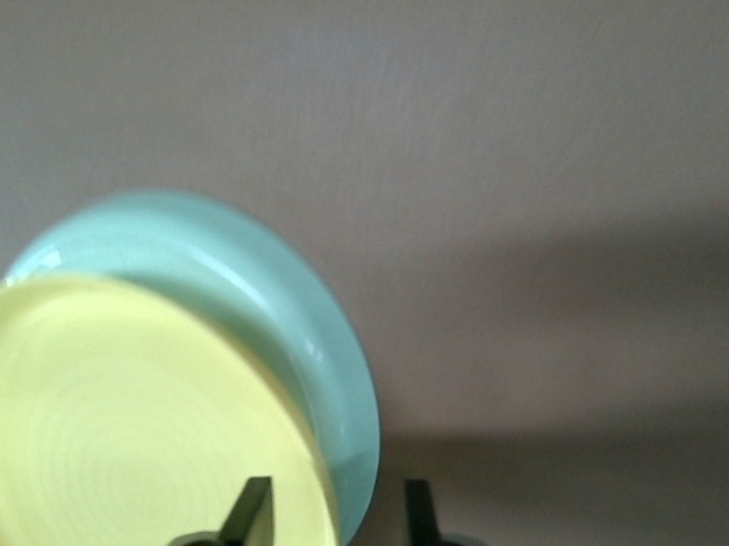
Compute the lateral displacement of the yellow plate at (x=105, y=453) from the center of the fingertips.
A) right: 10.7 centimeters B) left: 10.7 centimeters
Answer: B
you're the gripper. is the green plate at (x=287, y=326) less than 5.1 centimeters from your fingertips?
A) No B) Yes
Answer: A
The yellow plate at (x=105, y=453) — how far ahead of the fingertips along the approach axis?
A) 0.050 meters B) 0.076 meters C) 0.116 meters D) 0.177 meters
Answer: B
